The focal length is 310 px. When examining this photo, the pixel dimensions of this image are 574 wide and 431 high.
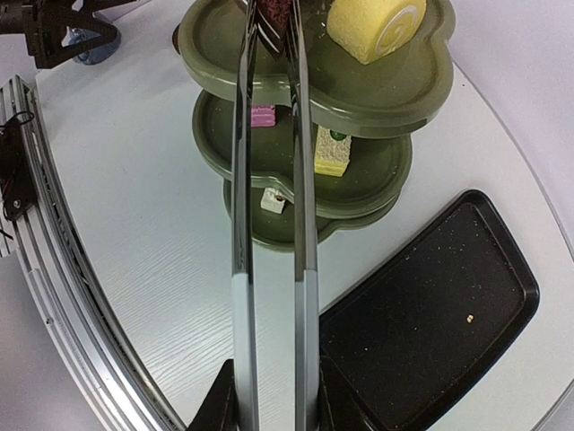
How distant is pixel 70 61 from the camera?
45.1cm

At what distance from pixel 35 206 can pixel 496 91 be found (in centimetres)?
82.0

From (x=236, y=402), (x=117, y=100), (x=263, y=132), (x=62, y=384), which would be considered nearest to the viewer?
(x=236, y=402)

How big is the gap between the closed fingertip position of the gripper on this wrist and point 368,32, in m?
0.173

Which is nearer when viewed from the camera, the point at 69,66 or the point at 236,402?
the point at 236,402

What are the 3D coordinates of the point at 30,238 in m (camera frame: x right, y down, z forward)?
(-0.396, 0.035, 0.377)

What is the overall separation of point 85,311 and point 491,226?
24.24 inches

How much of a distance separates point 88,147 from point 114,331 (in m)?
0.285

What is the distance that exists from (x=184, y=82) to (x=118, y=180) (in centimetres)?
18.4

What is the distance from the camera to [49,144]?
0.421 m

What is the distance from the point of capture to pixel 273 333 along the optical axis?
1.236 ft

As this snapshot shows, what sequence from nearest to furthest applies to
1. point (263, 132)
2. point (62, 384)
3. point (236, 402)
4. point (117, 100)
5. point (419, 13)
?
point (236, 402)
point (419, 13)
point (263, 132)
point (62, 384)
point (117, 100)

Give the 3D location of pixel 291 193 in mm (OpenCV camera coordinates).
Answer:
(9, -19, 261)

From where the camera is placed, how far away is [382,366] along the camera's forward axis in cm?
36.9

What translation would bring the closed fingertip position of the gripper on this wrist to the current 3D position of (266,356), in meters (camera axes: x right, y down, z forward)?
(-0.017, 0.128, 0.277)

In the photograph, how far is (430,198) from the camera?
416 millimetres

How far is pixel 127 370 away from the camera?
35.7 centimetres

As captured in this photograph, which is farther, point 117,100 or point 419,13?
point 117,100

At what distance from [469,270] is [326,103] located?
0.382 meters

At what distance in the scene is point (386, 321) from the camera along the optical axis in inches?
15.02

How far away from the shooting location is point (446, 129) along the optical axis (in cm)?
43.9

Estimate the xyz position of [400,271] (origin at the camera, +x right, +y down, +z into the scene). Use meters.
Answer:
(0.163, 0.075, 0.394)

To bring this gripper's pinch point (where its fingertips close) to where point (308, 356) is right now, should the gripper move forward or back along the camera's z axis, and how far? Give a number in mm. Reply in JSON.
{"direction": "back", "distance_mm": 21}

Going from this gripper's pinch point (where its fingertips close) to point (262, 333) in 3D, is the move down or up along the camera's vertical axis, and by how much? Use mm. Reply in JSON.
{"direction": "down", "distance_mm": 98}

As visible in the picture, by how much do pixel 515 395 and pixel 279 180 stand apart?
1.739 feet

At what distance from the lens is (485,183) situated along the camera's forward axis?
0.424 m
